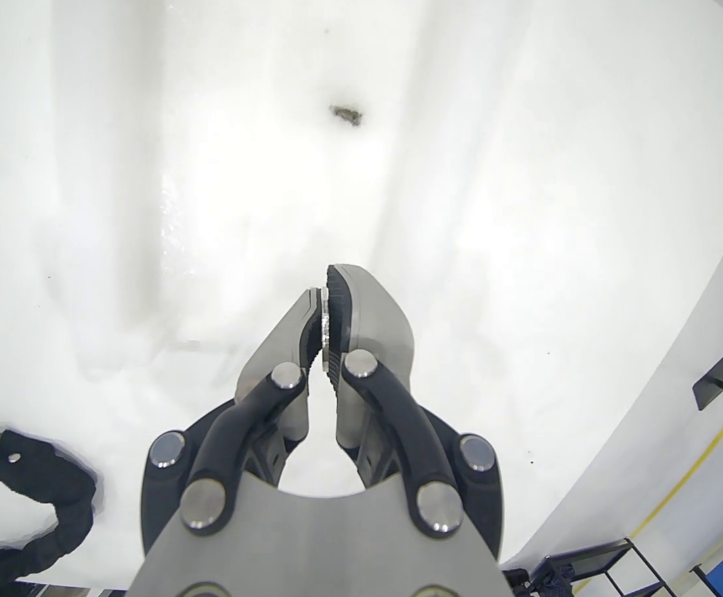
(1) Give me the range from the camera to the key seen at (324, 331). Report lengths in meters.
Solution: 0.112 meters, roughly.
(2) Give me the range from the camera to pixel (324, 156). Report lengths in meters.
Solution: 0.152 meters, roughly.
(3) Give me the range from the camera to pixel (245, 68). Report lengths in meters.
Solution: 0.129 meters, roughly.
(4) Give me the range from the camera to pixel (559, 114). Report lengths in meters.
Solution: 0.183 meters, roughly.
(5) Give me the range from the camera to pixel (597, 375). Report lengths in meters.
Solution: 0.294 meters, roughly.
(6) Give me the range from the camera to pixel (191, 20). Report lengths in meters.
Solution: 0.116 meters, roughly.
